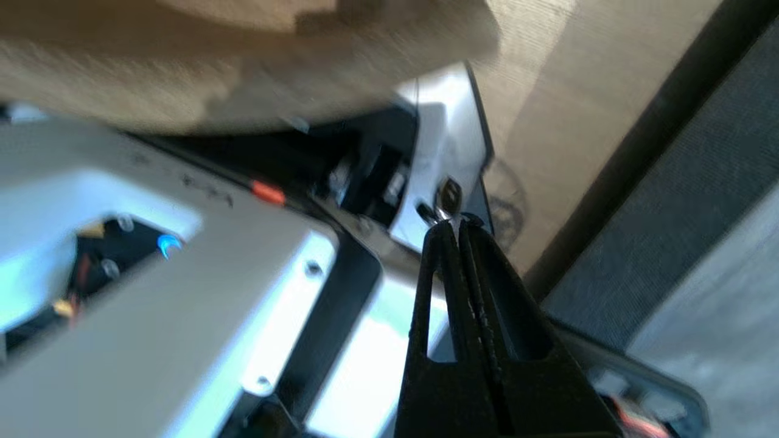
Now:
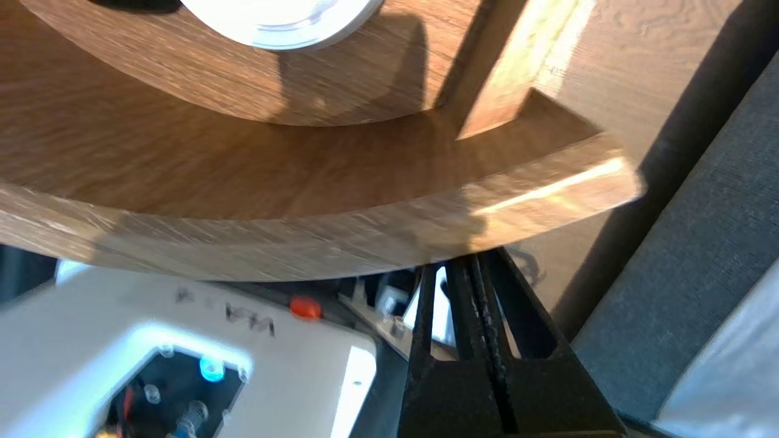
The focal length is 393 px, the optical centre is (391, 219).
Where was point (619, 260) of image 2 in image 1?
[603, 219]
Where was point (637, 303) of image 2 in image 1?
[615, 256]
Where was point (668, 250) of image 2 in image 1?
[651, 205]
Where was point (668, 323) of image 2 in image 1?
[642, 274]
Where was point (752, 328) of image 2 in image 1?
[719, 274]
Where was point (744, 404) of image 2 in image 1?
[700, 344]
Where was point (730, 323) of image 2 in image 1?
[699, 271]
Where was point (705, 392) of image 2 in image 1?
[666, 335]
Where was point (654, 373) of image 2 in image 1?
[622, 320]
